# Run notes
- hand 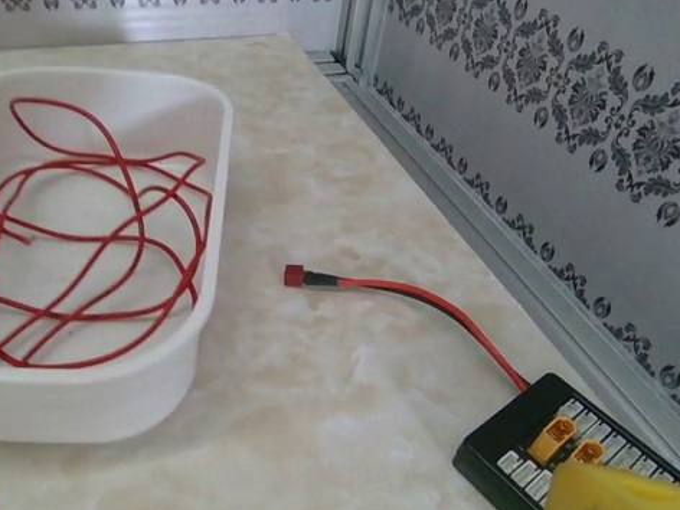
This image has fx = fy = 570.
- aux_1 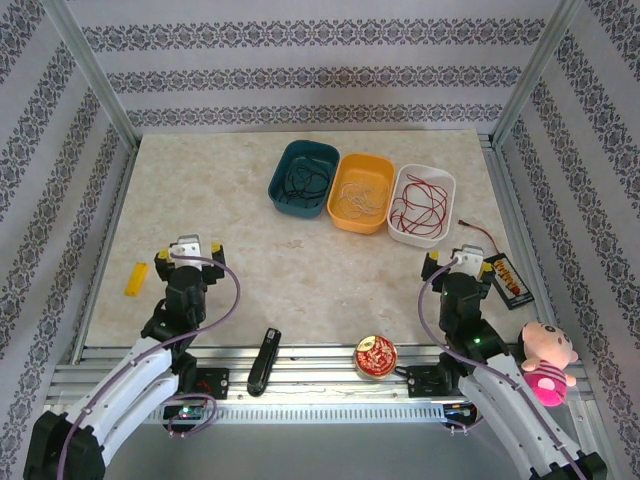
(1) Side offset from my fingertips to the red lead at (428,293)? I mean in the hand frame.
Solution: Best guess: 8.8 centimetres to the right.
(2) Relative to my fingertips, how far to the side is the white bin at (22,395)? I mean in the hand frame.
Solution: 8.5 centimetres to the left.
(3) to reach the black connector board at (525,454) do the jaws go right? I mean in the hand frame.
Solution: Yes
